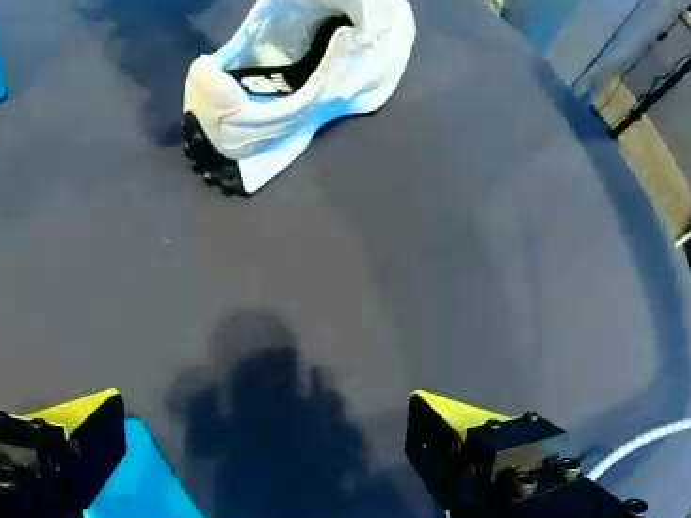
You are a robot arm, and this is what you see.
Q: If you measured from the camera, would the spot at 223,415 or the spot at 168,481 be closer?
1) the spot at 168,481 2) the spot at 223,415
A: 1) the spot at 168,481
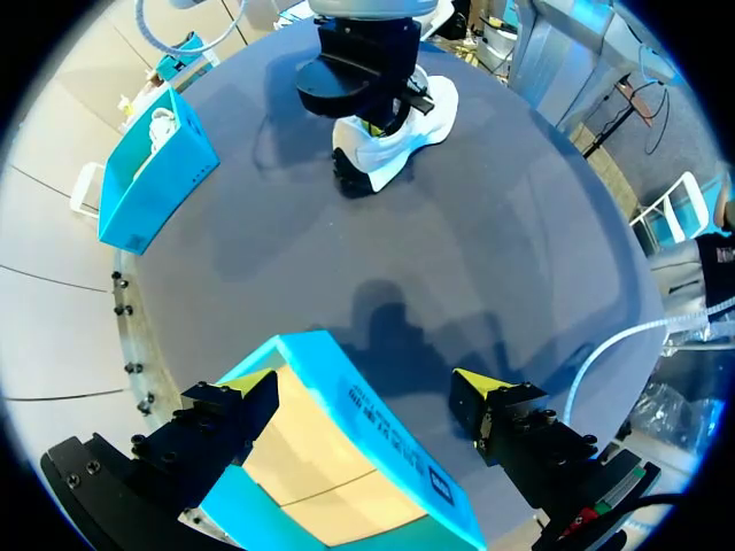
Q: If you measured from the camera, would the spot at 358,231 or the spot at 304,352 be closer?
1) the spot at 304,352 2) the spot at 358,231
A: 1) the spot at 304,352
